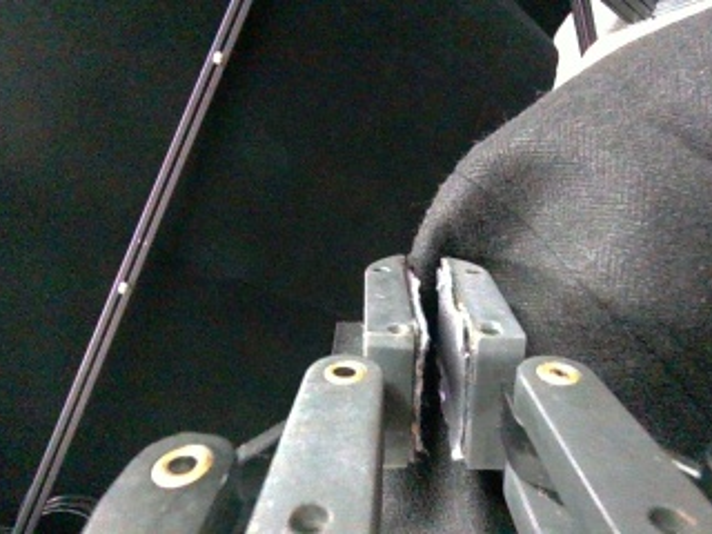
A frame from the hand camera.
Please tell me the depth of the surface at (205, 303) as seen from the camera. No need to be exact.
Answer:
~116 cm
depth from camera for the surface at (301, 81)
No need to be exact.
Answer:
~113 cm
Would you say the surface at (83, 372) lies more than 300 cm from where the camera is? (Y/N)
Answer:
N
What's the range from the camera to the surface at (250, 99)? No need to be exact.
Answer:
~110 cm
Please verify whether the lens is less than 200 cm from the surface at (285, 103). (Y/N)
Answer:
Y
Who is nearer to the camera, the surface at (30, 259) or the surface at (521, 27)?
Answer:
The surface at (30, 259)
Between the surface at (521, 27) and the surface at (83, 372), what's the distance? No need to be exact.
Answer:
~139 cm
